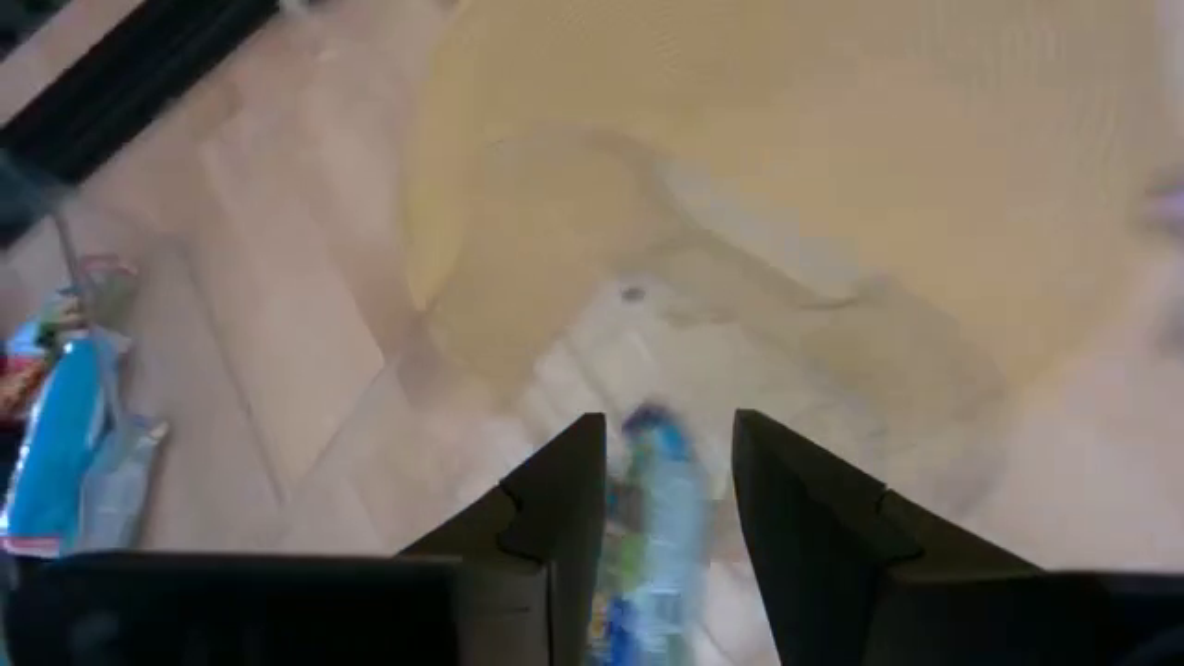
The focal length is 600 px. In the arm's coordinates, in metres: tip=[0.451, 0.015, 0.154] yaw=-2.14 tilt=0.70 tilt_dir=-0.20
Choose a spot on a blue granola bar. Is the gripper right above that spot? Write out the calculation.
Blue granola bar: pixel (659, 528)
Spot straight below the gripper: (733, 487)
Offset right in the picture ~ -0.027 m
Offset up in the picture ~ -0.016 m
Picture right, in the arm's axes = (cos(yaw), sin(yaw)) = (cos(-2.14), sin(-2.14)) = (-0.539, -0.842)
Picture up, in the arm's axes = (-sin(yaw), cos(yaw)) = (0.842, -0.539)
Move = offset right * picture right + offset up * picture up = -0.027 * (-0.539, -0.842) + (-0.016) * (0.842, -0.539) = (0.001, 0.031) m
Goal = tip + move = (0.451, 0.015) + (0.001, 0.031) = (0.452, 0.046) m
Distance to move = sqrt(0.001**2 + 0.031**2) = 0.031 m
Lined up (within 0.02 m)? 0.031 >= 0.02, so no
